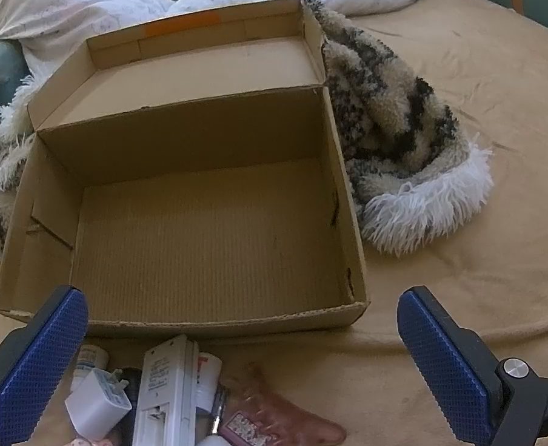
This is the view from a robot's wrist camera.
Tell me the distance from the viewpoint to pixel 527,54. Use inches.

26.1 inches.

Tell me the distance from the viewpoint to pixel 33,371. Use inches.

2.8 inches.

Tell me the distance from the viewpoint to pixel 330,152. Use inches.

11.7 inches.

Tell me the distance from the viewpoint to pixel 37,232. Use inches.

11.8 inches.

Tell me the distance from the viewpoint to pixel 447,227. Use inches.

12.5 inches.

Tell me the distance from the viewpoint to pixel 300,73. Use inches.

12.3 inches.

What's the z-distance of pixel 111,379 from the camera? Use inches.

9.9 inches.

